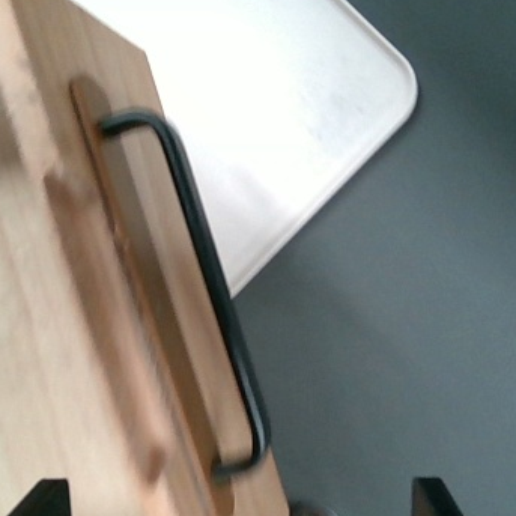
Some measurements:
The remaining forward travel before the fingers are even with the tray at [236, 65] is 36.4cm.
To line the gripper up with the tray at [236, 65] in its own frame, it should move 2.2cm left and 20.0cm up.
